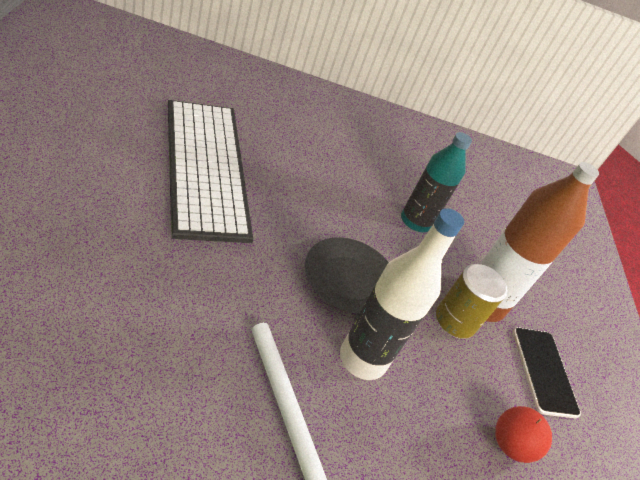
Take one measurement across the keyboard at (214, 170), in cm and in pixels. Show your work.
Real size ≈ 12.7 cm
Edges: (170, 172), (242, 170)
Size in pixels = √((242 - 170)² + (172 - 170)²) = 72 px
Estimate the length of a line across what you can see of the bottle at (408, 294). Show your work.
Real size ≈ 7.1 cm
Edges: (380, 278), (429, 307)
Size in pixels = √((429 - 380)² + (307 - 278)²) = 57 px
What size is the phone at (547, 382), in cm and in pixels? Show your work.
Real size ≈ 15.6 cm
Edges: (529, 329), (560, 416)
Size in pixels = √((560 - 529)² + (416 - 329)²) = 92 px
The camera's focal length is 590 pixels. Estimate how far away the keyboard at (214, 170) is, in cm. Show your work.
Distance from the camera = focal length × real size / size in pixels = 590 × 12.7 / 72 = 104.1 cm
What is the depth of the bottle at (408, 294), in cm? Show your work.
Distance from the camera = focal length × real size / size in pixels = 590 × 7.1 / 57 = 73.5 cm
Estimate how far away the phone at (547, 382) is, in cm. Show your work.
Distance from the camera = focal length × real size / size in pixels = 590 × 15.6 / 92 = 100.0 cm
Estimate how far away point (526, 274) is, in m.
0.916
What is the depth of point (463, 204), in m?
1.216
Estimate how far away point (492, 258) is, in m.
0.946
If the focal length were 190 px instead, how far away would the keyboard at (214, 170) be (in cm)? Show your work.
Distance from the camera = focal length × real size / size in pixels = 190 × 12.7 / 72 = 33.5 cm
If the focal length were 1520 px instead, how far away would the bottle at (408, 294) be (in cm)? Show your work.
Distance from the camera = focal length × real size / size in pixels = 1520 × 7.1 / 57 = 189.3 cm
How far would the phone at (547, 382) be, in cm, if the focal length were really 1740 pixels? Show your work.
Distance from the camera = focal length × real size / size in pixels = 1740 × 15.6 / 92 = 295.0 cm
